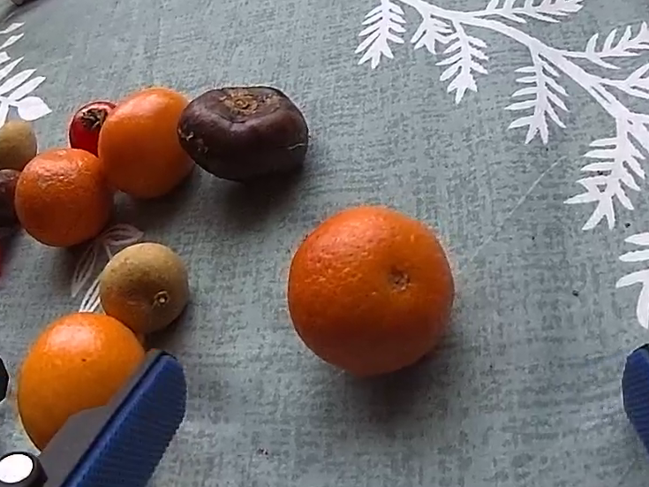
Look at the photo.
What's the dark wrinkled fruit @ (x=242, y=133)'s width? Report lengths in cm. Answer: About 4.3 cm, judging by the image.
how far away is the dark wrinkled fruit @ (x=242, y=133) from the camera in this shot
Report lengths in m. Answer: Roughly 0.164 m.
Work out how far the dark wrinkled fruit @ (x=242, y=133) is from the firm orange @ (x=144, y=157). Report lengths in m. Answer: Straight line: 0.042 m.
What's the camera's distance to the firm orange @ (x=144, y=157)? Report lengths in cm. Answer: Roughly 17.4 cm from the viewpoint.
